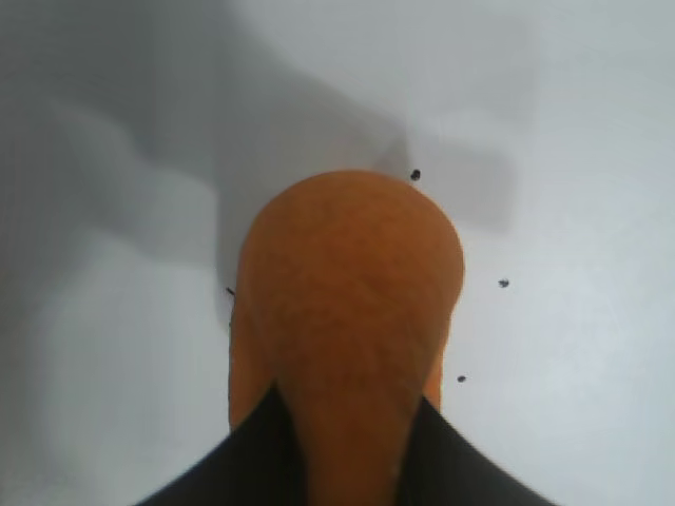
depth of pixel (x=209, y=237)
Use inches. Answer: Somewhere near 10.5 inches.
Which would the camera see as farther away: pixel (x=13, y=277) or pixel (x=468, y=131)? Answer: I'd go with pixel (x=13, y=277).
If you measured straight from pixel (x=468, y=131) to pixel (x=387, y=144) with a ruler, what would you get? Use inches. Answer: About 1.4 inches.
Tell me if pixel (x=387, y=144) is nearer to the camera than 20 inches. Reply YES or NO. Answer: YES.
